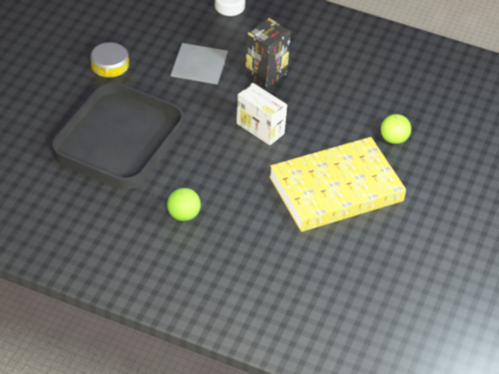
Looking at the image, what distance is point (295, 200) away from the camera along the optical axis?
2.587 m

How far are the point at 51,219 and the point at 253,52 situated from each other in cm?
59.5

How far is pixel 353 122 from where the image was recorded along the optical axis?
279.2 centimetres

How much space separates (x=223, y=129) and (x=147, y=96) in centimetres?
18.2

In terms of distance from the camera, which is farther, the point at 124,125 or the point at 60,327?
the point at 60,327

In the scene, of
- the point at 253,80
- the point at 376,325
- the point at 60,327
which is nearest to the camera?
the point at 376,325

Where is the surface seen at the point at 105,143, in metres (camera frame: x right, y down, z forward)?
(-0.307, -0.092, 2.714)

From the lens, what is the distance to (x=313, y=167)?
2650 millimetres

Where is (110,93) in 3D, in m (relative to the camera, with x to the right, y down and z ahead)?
(-0.309, -0.207, 2.815)

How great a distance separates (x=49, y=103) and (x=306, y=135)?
1.864ft

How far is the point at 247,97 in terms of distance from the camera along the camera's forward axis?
8.868ft

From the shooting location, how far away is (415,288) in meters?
2.493

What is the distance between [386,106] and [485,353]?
0.672 m

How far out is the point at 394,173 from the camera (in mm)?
2649

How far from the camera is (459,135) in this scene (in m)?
2.779

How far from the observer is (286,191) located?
2603 millimetres

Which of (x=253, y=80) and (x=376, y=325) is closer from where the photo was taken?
(x=376, y=325)
